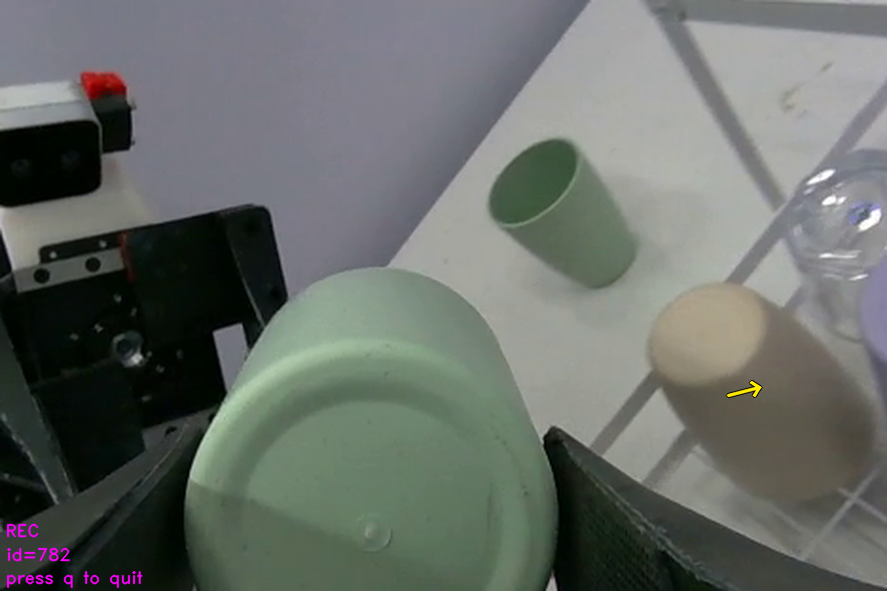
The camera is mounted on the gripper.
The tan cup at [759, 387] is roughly 0.069 m across.
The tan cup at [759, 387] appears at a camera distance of 0.307 m.
